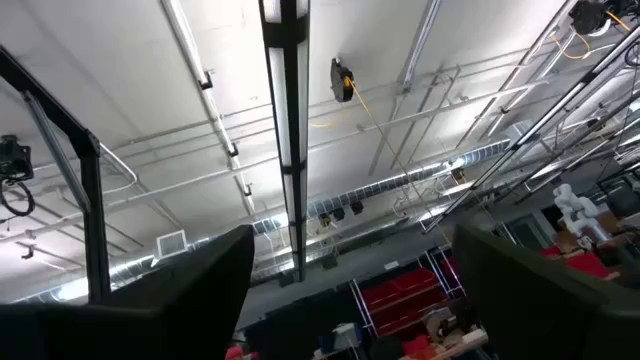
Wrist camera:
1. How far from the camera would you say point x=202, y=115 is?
around 2556 millimeters
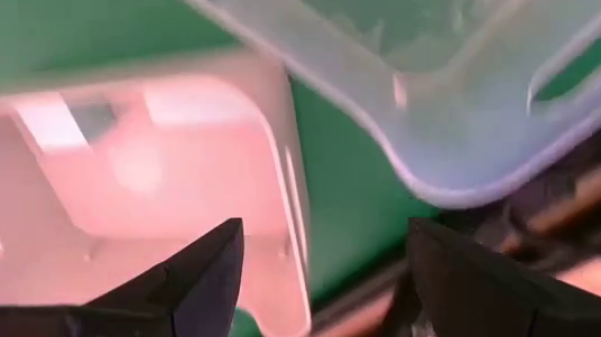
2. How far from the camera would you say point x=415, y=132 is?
around 149 millimeters
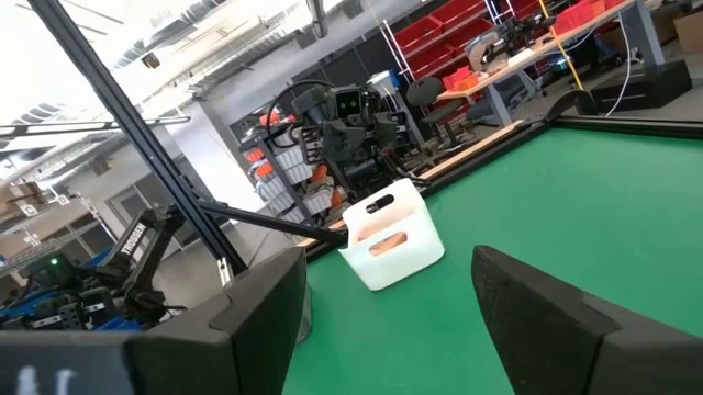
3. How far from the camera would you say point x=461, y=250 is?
around 492 millimeters
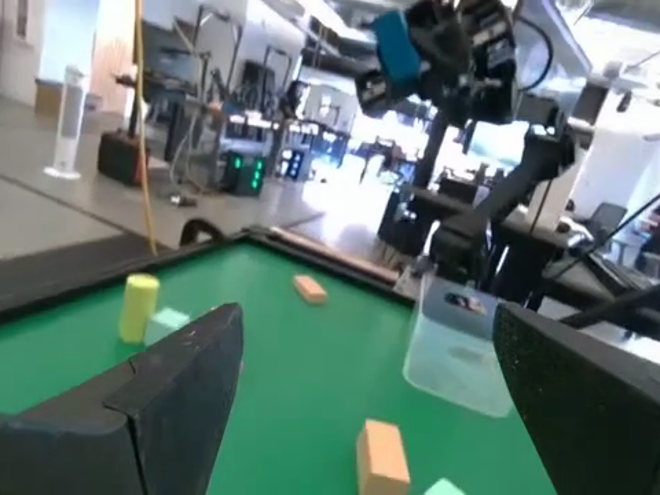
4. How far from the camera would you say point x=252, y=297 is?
around 599 millimeters
